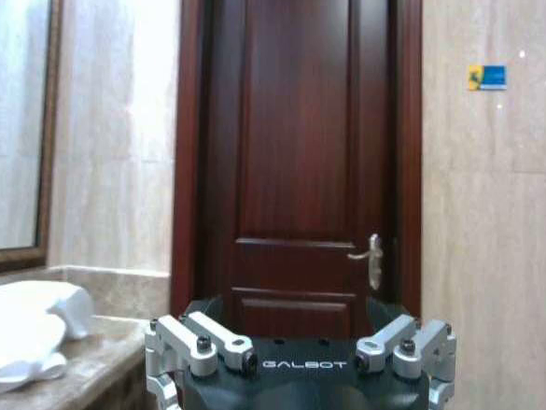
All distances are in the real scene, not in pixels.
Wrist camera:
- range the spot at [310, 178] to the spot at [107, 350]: 73.7 cm
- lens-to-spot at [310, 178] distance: 111.2 cm
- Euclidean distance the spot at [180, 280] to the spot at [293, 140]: 53.8 cm
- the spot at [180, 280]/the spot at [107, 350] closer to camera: The spot at [107, 350]
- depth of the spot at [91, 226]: 106.4 cm
